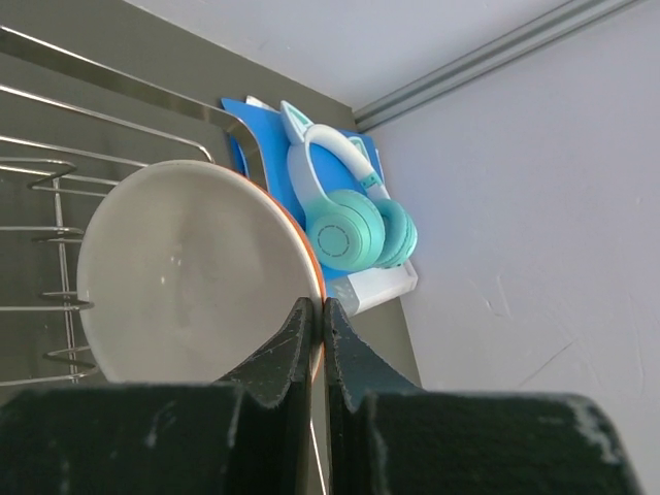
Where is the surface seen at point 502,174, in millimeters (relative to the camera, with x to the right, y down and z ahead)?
(241, -106, 560)

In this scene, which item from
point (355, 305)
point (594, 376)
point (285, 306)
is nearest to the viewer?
point (285, 306)

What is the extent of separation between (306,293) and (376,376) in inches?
2.84

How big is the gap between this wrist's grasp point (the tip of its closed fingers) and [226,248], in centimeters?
5.4

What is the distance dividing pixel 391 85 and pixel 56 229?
1.624 feet

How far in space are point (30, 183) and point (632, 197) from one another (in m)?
0.594

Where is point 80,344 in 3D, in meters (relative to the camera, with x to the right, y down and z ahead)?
(-0.149, 0.056, 0.240)

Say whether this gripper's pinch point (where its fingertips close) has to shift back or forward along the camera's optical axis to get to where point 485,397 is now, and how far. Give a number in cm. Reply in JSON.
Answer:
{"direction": "back", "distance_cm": 11.6}

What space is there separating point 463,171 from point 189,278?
1.633 feet

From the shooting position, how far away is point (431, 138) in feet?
2.013

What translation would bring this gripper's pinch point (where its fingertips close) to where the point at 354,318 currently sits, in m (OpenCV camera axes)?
(0.033, 0.061, 0.340)

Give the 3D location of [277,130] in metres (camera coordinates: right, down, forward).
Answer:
(-0.057, -0.131, 0.440)

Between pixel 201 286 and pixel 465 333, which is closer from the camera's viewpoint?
pixel 201 286

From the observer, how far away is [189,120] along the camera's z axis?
13.94 inches

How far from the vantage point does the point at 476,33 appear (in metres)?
0.512

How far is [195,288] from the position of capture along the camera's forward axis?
186 mm

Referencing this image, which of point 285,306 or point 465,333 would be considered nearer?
point 285,306

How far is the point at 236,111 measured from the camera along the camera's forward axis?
0.398 metres

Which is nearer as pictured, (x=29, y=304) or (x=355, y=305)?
(x=29, y=304)

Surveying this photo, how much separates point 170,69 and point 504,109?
0.433 m

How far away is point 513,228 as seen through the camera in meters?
0.556

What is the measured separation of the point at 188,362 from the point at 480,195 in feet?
1.649

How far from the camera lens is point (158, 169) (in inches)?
6.13

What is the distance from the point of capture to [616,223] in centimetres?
49.1

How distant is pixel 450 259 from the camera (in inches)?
23.94

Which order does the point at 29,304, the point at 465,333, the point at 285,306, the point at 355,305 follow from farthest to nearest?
the point at 465,333 → the point at 355,305 → the point at 29,304 → the point at 285,306

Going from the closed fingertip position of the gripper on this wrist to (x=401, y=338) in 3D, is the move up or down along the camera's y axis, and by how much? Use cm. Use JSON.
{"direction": "down", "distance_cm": 10.5}
